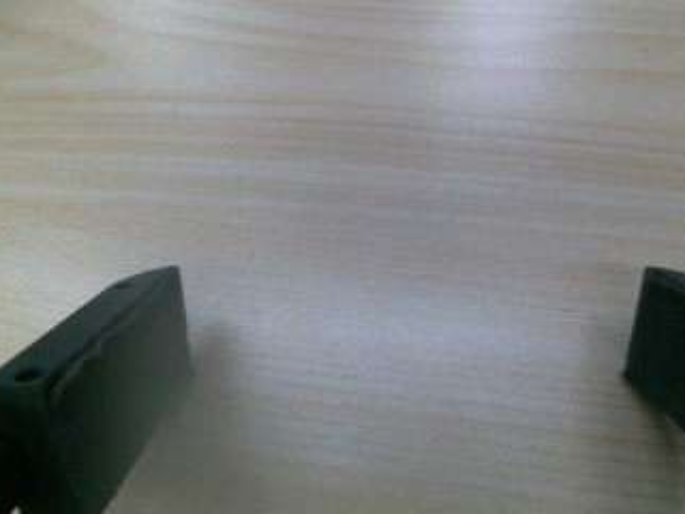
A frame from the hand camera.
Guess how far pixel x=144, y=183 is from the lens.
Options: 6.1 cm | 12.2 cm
12.2 cm
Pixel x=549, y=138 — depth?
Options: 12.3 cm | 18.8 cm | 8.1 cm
12.3 cm
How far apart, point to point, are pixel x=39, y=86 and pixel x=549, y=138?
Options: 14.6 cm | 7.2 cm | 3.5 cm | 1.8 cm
14.6 cm
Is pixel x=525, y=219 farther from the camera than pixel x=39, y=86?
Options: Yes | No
No
